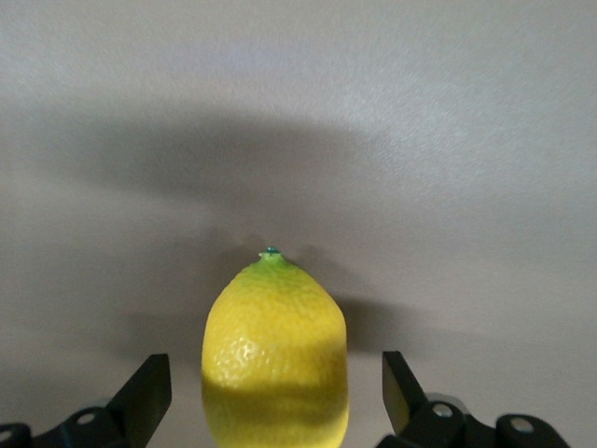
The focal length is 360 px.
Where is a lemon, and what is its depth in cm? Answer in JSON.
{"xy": [274, 385], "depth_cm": 11.7}
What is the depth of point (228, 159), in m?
0.158
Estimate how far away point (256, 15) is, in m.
0.145
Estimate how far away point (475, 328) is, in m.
0.172
